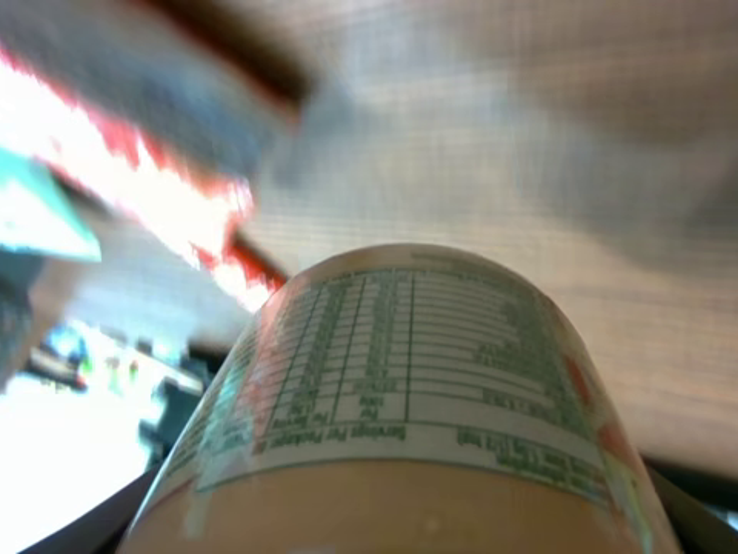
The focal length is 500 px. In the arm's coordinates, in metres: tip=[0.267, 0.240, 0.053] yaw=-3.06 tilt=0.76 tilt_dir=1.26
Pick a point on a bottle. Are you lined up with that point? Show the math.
Bottle: pixel (409, 383)
Spot straight below the gripper: (497, 191)
Gap right in the picture ~ -0.001 m
Gap up in the picture ~ 0.035 m (measured parallel to the ground, though from here the point appears below the landing spot)
Picture right, in the arm's axes = (cos(yaw), sin(yaw)) = (cos(-3.06), sin(-3.06)) = (-0.997, -0.082)
Picture up, in the arm's axes = (-sin(yaw), cos(yaw)) = (0.082, -0.997)
Move = gap right * picture right + gap up * picture up = -0.001 * (-0.997, -0.082) + 0.035 * (0.082, -0.997) = (0.004, -0.035) m
Target = tip + move = (0.267, 0.240) + (0.004, -0.035) = (0.271, 0.205) m
Distance to move = sqrt(0.004**2 + (-0.035)**2) = 0.035 m
Lined up (within 0.02 m)? 0.035 >= 0.02, so no
